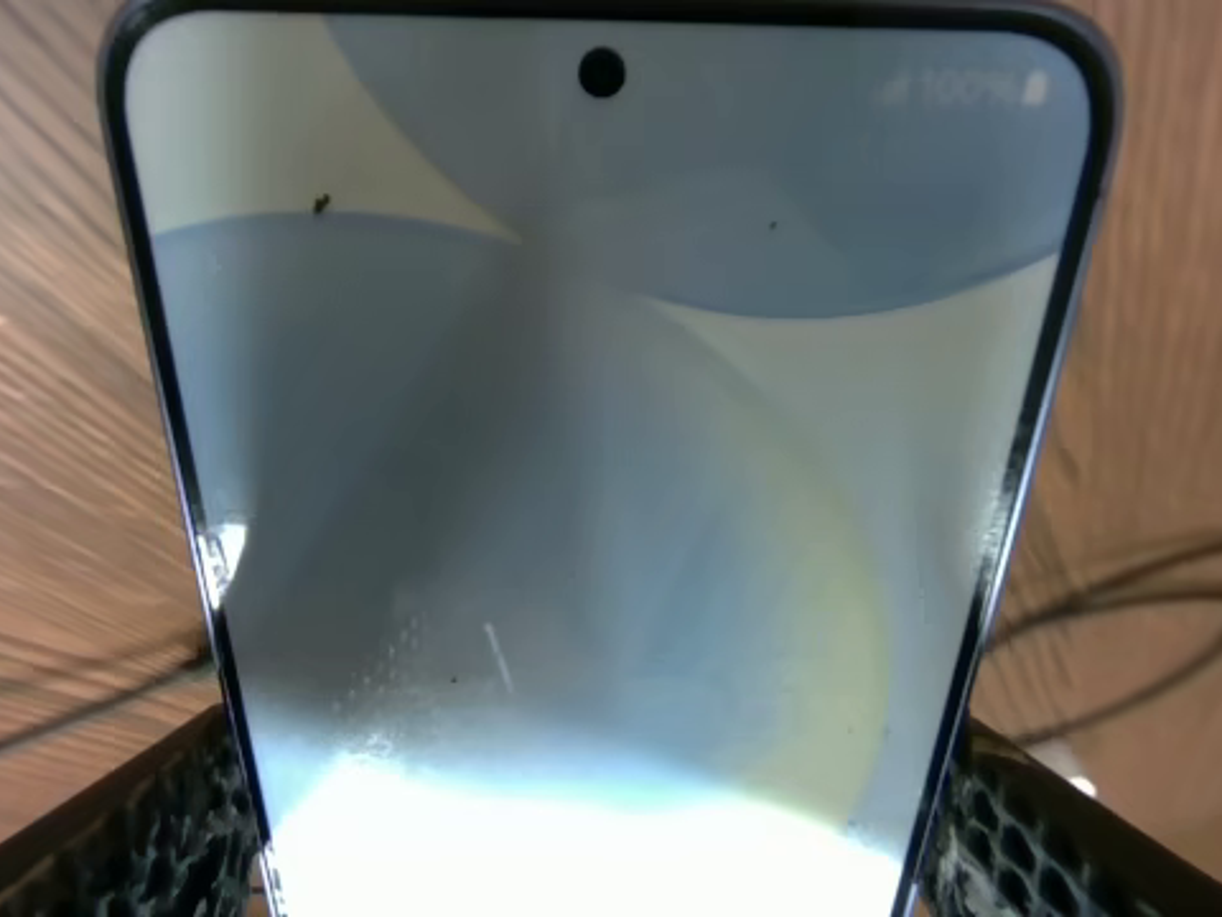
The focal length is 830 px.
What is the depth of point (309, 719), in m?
0.08
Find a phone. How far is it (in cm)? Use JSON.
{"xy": [612, 268], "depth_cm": 6.4}
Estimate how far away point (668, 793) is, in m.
0.09
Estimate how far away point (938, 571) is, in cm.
7.3
